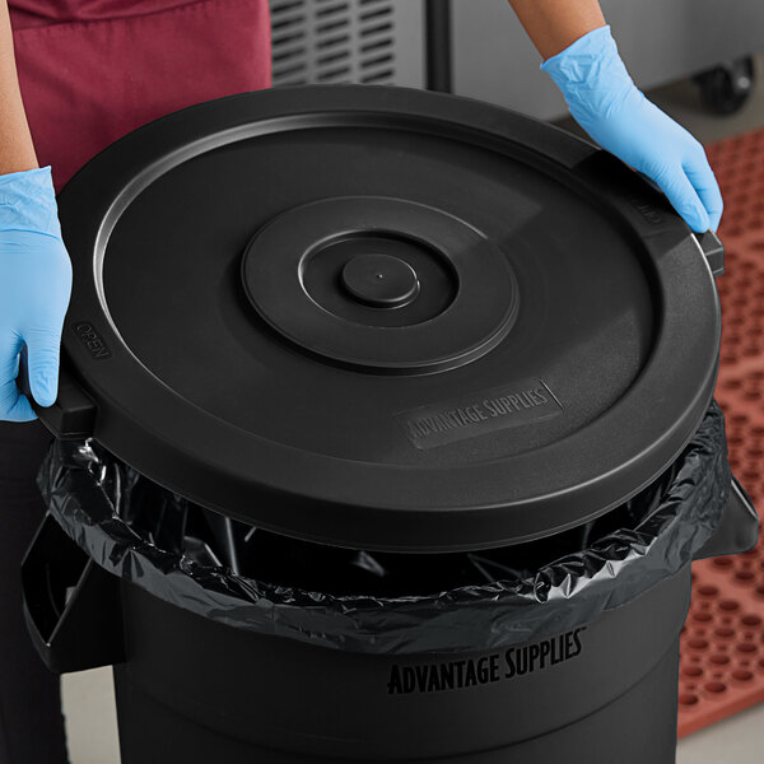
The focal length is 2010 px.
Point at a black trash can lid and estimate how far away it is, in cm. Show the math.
Pixel: (383, 316)
Endpoints: (78, 280), (714, 357)
Apparent span = √((714 - 78)² + (357 - 280)²) = 641 px
Actual span ≈ 50.8 cm
Depth = focal length × actual span / apparent span = 2010 × 50.8 / 641 = 159.3 cm
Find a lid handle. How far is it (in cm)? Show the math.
Pixel: (64, 406)
Endpoints: (19, 359), (91, 434)
Apparent span = √((91 - 19)² + (434 - 359)²) = 104 px
Actual span ≈ 7.8 cm
Depth = focal length × actual span / apparent span = 2010 × 7.8 / 104 = 150.8 cm
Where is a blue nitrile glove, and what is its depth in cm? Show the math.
Pixel: (636, 126)
Endpoints: (564, 50), (717, 226)
Apparent span = √((717 - 564)² + (226 - 50)²) = 233 px
Actual span ≈ 20.5 cm
Depth = focal length × actual span / apparent span = 2010 × 20.5 / 233 = 176.8 cm
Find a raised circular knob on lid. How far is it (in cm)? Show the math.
Pixel: (380, 280)
Endpoints: (343, 273), (418, 288)
Apparent span = √((418 - 343)² + (288 - 273)²) = 76 px
Actual span ≈ 6.2 cm
Depth = focal length × actual span / apparent span = 2010 × 6.2 / 76 = 164.0 cm
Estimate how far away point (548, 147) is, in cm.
175.1
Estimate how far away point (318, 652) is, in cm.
152.7
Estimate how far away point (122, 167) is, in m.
1.655
